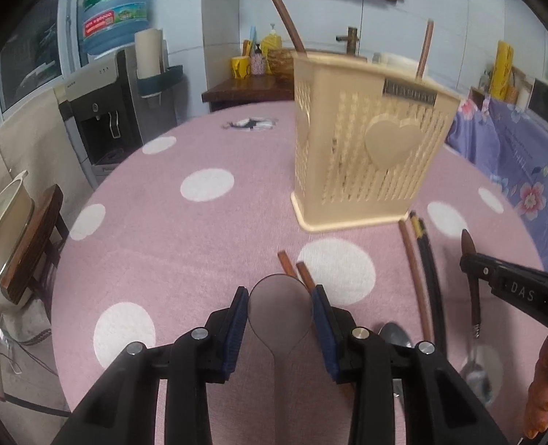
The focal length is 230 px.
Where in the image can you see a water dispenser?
(101, 114)

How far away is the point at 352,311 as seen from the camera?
15.8 cm

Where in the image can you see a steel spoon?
(395,338)

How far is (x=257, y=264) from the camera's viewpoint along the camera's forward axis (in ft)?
0.63

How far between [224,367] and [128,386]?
0.04 meters

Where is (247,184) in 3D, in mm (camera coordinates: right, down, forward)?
(-32, -46, 271)

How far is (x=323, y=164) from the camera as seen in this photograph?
16.3 centimetres

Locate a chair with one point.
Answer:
[29, 252]

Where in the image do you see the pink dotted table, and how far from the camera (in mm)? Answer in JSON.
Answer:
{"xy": [163, 245], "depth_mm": 206}

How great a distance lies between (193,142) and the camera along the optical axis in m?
0.36

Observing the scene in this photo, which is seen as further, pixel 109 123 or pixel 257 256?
pixel 109 123

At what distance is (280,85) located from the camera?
700 mm

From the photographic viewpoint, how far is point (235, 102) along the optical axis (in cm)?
71.7

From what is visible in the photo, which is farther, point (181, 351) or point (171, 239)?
point (171, 239)

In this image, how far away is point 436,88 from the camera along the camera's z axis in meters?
0.11

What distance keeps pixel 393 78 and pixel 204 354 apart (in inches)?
7.19

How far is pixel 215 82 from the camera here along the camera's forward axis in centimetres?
75.9

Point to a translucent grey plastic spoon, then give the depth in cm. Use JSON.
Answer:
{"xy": [280, 314], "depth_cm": 11.2}

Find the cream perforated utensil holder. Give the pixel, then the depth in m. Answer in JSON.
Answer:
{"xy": [368, 154], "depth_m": 0.158}

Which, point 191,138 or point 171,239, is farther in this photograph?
point 191,138

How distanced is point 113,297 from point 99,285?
0.093ft

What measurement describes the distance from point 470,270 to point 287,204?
0.20 meters

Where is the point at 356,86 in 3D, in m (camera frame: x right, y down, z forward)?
(0.051, -0.087, 0.116)
